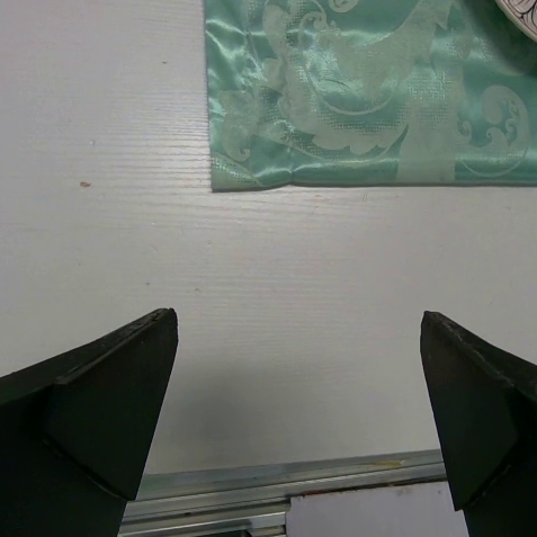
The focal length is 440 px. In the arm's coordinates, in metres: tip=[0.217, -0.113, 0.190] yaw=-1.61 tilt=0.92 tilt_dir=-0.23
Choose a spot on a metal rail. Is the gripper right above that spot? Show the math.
Metal rail: at (300, 475)
Spot straight below the gripper: (250, 296)
Gap right in the picture ≈ 0.038 m
Gap up in the picture ≈ -0.139 m
Picture right, in the arm's axes = (cos(yaw), sin(yaw)) = (cos(-1.61), sin(-1.61)) = (-0.039, -0.999)
Picture up, in the arm's axes = (-sin(yaw), cos(yaw)) = (0.999, -0.039)
Move = gap right * picture right + gap up * picture up = 0.038 * (-0.039, -0.999) + (-0.139) * (0.999, -0.039) = (-0.140, -0.033) m
Target = tip + move = (0.217, -0.113) + (-0.140, -0.033) = (0.077, -0.146) m
Length of the move = sqrt((-0.140)^2 + (-0.033)^2) = 0.144 m
Lined up (within 0.02 m)? 0.144 >= 0.02, so no
